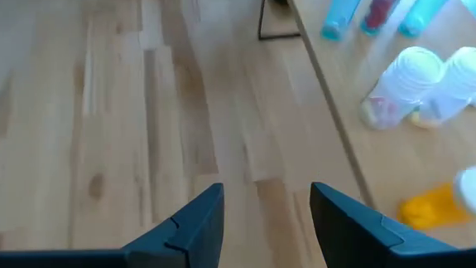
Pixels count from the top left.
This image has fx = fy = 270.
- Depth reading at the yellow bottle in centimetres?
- 13.4 centimeters
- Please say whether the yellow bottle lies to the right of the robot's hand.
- yes
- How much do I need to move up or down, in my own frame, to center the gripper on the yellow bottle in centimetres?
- down 1.6 centimeters
